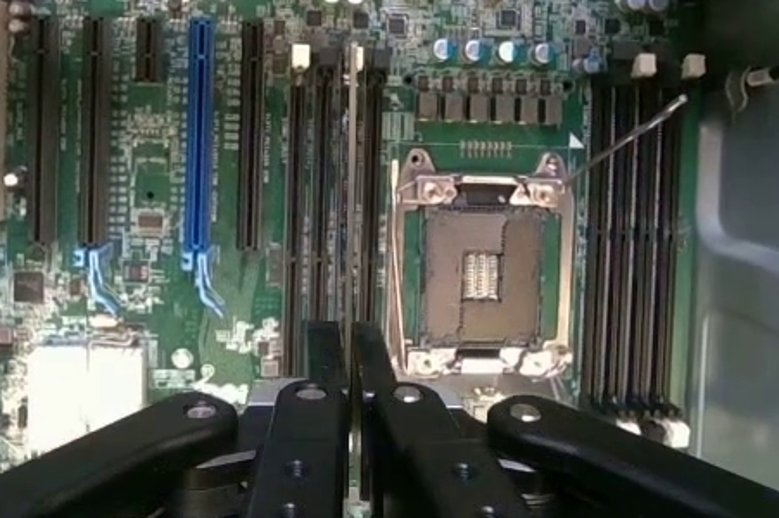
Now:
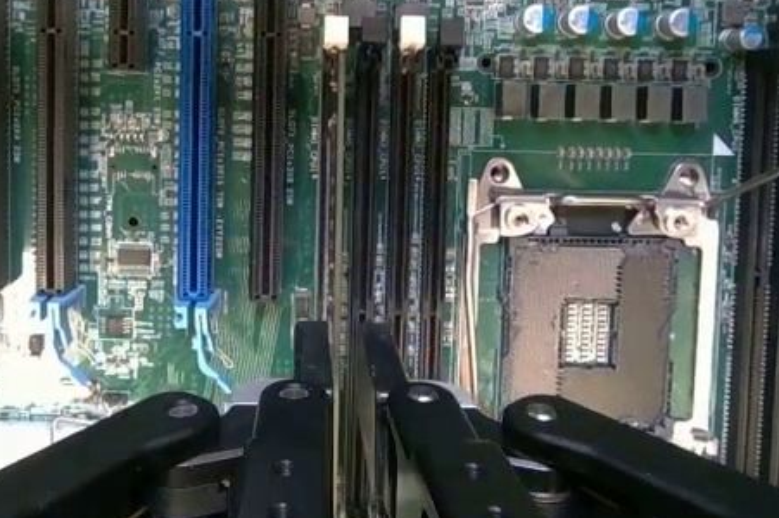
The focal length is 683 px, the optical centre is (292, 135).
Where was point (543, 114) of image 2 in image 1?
[448, 117]
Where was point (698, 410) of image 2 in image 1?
[561, 332]
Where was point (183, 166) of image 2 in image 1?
[190, 153]
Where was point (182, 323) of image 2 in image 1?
[188, 266]
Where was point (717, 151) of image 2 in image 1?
[572, 144]
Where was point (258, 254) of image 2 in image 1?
[243, 218]
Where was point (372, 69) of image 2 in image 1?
[326, 84]
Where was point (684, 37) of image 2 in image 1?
[547, 63]
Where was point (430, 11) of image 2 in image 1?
[368, 42]
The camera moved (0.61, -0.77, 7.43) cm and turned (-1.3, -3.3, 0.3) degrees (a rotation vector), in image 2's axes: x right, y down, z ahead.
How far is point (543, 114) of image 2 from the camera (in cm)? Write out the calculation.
In image 1: (448, 117)
Lens distortion: small
Corrected for the turn = (448, 117) rotated by (1.3, 3.3, -0.3) degrees = (490, 100)
Disparity in x = 490 - 543 = -53 px
Pixels from centre = 490 - 292 = 198 px
Depth = (focal length * move right - pixels from centre * move ahead) / disparity = (683 * 0.61 - 198 * 7.43) / (-53) = (416.63 - 1471.14) / (-53) = -1054.51 / (-53) = 19.9 cm
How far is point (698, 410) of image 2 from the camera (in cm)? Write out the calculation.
In image 1: (561, 332)
Lens distortion: small
Corrected for the turn = (561, 332) rotated by (1.3, 3.3, -0.3) degrees = (607, 318)
Disparity in y = 318 - 410 = -92 px
Pixels from centre = 318 - 135 = 183 px
Depth = (focal length * move down - pixels from centre * move ahead) / disparity = (683 * (-0.77) - 183 * 7.43) / (-92) = (-525.91 - 1359.69) / (-92) = -1885.6 / (-92) = 20.5 cm
